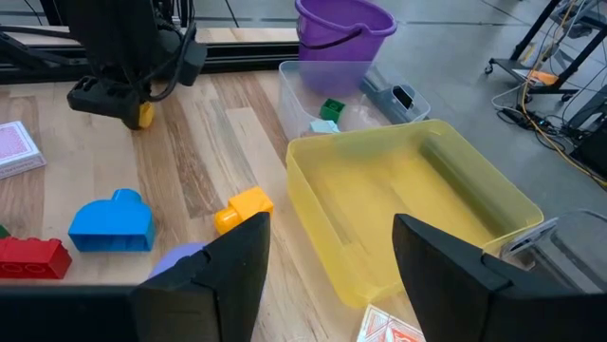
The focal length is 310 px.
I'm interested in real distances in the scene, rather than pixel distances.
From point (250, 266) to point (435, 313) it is 5cm.
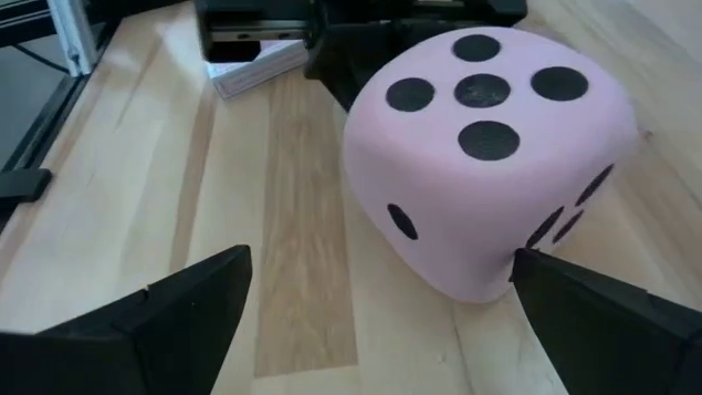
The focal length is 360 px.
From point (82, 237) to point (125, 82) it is 17cm.
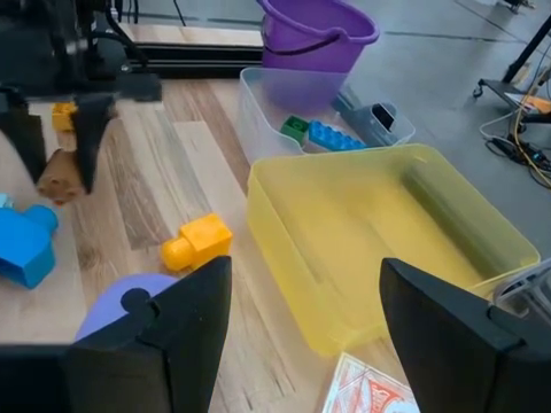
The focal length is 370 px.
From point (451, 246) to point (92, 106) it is 40cm.
